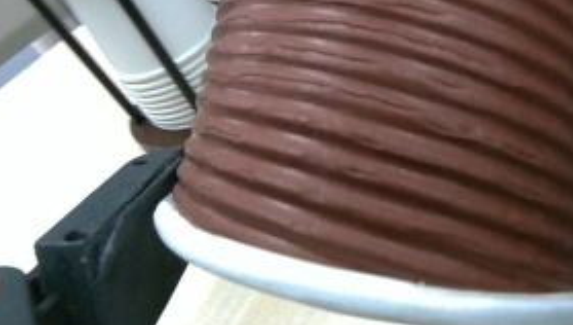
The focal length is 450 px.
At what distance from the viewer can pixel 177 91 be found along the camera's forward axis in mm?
262

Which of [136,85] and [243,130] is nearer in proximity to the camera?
[243,130]

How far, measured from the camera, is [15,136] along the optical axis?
392 millimetres

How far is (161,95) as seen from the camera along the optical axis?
10.44 inches

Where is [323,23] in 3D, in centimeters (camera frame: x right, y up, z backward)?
(0.5, 1.8, -5.7)

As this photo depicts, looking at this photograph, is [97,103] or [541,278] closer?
[541,278]

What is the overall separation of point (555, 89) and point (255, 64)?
0.041 m

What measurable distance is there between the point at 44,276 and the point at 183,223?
23 mm

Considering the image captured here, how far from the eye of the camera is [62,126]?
0.374m

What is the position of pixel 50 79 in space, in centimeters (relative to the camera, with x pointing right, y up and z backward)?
(-22.3, 8.0, -44.5)

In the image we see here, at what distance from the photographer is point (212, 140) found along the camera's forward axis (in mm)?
66

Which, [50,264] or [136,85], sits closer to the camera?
[50,264]

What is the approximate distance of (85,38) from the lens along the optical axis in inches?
18.92

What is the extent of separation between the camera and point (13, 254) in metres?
0.290

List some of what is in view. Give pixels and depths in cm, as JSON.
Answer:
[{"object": "brown cup", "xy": [413, 95], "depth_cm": 5.4}]

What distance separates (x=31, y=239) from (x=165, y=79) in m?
0.133

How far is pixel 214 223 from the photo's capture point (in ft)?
0.205
